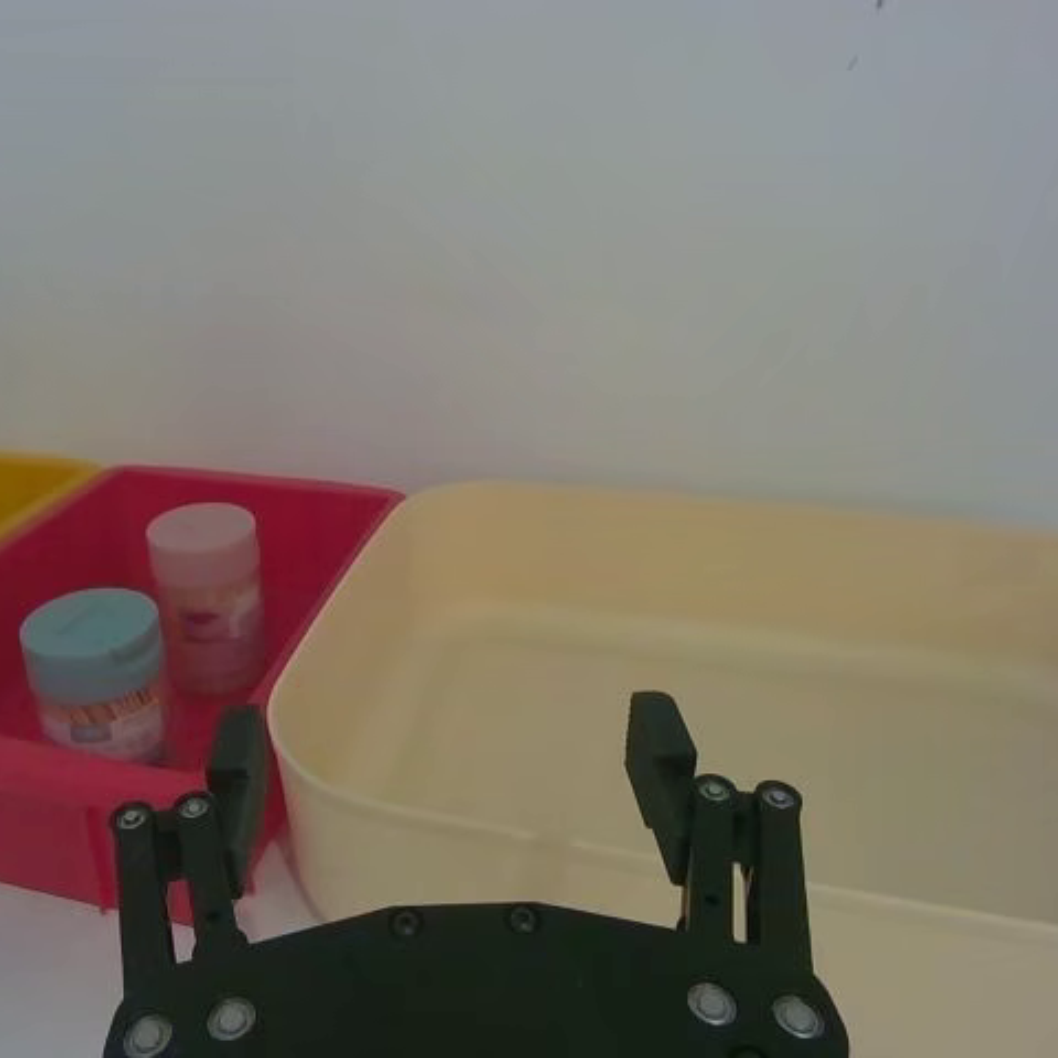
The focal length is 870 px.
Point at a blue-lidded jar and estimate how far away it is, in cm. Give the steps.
Position in the image: (93, 655)
Endpoints: (29, 675), (164, 675)
Apparent size = 164 - 29 = 135 px
Actual size: about 4.7 cm
Distance = focal length * actual size / apparent size = 870 * 4.7 / 135 = 30.3 cm
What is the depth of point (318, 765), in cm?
34.2
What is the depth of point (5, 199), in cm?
52.7
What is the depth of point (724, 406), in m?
0.483
